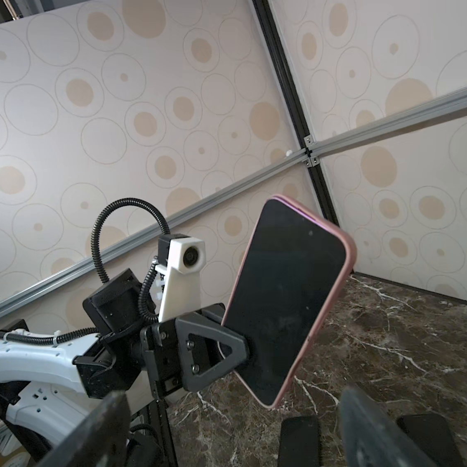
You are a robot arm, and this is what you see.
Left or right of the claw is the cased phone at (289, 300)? Right
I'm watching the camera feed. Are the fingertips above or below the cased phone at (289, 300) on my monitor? Below
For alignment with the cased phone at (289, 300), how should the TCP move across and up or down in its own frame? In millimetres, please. Right: 40 mm, down: 31 mm
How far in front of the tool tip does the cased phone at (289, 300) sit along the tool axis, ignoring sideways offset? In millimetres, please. ~93 mm
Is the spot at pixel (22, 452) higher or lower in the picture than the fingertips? Lower
